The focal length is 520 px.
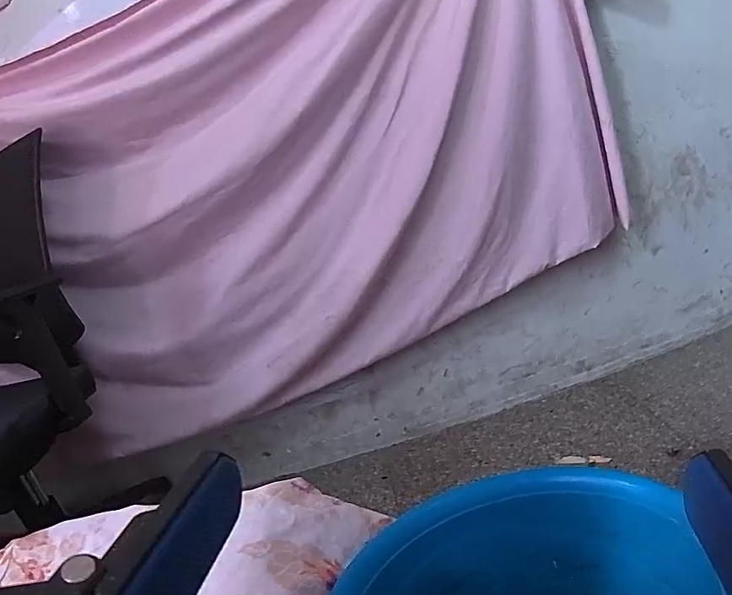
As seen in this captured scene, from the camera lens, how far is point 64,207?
101.6cm

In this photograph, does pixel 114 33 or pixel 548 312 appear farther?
pixel 548 312

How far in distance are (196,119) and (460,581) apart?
0.983 metres

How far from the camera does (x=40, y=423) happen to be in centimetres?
75.0

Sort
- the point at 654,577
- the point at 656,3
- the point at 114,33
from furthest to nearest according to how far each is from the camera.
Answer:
the point at 656,3 → the point at 114,33 → the point at 654,577

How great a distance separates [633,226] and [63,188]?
137.6 centimetres

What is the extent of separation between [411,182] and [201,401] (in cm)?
67.2

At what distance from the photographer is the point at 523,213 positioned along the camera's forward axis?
3.563ft

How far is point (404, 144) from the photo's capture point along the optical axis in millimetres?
1037

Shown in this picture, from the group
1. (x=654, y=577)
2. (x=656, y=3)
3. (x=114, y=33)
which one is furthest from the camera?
(x=656, y=3)

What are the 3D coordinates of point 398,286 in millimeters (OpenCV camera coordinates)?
(69, -24, 1103)

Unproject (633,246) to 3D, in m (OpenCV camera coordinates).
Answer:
(0.674, -0.135, 1.186)

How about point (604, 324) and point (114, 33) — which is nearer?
point (114, 33)

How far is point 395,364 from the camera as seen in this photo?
4.016ft

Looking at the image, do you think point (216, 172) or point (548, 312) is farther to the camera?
point (548, 312)

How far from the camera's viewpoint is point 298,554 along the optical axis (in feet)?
1.123

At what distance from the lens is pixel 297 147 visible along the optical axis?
1.032 meters

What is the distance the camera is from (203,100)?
1.002m

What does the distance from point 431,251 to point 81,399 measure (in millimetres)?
760

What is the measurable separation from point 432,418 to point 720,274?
92.0 cm

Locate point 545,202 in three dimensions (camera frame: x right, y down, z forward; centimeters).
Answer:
(38.8, -21.1, 107.5)

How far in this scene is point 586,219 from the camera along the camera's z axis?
1.071 metres

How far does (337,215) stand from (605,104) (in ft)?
2.097
